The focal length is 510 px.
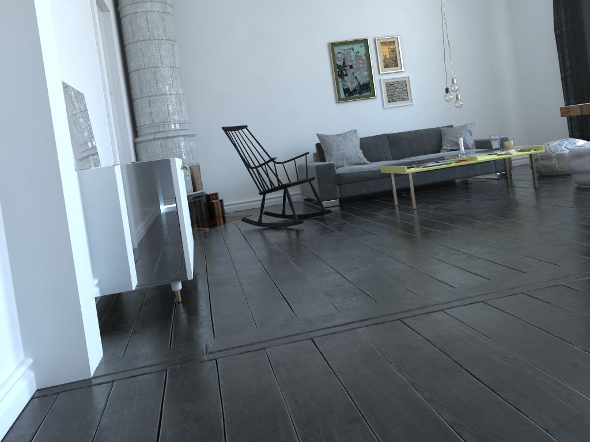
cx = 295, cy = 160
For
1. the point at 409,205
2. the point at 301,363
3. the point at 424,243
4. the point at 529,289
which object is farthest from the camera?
the point at 409,205

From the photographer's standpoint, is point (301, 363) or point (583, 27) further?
point (583, 27)

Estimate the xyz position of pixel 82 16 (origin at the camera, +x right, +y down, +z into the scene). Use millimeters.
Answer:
(-1560, -1054, 3719)

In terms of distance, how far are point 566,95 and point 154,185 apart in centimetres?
560

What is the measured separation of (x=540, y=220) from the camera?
332cm

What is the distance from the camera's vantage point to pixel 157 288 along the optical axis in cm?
295

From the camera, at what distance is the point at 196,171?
6108 mm

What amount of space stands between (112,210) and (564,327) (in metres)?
1.95

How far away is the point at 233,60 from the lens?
6.52 meters

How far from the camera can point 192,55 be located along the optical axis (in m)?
6.42

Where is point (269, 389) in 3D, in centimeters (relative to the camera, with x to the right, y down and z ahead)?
(-7, 67, 149)

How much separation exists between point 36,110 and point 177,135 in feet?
13.2

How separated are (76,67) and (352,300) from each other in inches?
90.3

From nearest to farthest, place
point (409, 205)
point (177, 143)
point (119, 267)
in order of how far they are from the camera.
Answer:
point (119, 267) < point (409, 205) < point (177, 143)

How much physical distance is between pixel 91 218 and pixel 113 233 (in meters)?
0.12

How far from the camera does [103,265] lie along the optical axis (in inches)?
96.0

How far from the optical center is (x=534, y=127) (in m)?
7.11

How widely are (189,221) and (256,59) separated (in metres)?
3.55

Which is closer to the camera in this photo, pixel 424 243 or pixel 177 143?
pixel 424 243

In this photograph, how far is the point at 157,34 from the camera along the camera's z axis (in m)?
5.75

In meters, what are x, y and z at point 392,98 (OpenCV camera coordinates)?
(1.33, -0.85, 6.93)

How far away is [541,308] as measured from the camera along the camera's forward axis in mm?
1816

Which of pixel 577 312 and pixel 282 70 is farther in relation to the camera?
pixel 282 70
